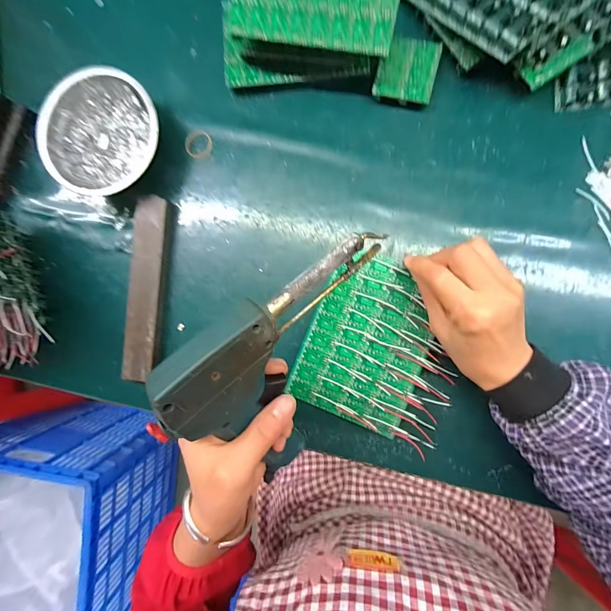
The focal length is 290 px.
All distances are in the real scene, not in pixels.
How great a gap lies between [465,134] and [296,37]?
0.19m

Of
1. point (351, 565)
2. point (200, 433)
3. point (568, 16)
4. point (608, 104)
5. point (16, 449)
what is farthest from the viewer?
point (16, 449)

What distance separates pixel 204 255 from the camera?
12.94 inches

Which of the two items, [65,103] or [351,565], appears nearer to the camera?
[351,565]

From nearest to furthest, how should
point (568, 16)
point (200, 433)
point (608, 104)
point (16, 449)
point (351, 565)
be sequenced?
point (200, 433) < point (351, 565) < point (568, 16) < point (608, 104) < point (16, 449)

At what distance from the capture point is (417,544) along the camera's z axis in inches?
9.63

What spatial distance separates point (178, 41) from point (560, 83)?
0.40 metres

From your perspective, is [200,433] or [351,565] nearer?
[200,433]

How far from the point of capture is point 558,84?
29.2 cm

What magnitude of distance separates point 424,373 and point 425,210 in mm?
170

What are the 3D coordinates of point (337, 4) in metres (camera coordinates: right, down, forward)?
(0.028, -0.263, 0.259)

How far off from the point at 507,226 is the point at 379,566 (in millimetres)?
322

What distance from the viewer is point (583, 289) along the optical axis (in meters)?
0.30

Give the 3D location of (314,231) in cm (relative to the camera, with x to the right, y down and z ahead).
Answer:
(0.9, -7.9, 31.7)

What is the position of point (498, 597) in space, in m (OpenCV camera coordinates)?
(0.130, 0.196, 0.196)

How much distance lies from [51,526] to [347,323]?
100.2cm

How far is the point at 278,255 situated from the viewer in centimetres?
32.2

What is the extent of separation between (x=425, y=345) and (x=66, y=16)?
54.5 centimetres

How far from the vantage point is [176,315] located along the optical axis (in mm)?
326

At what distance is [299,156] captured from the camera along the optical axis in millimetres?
317

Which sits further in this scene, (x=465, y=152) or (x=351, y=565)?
(x=465, y=152)

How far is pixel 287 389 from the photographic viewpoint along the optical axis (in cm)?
30.6

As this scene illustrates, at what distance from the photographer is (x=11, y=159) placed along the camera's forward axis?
1.084ft
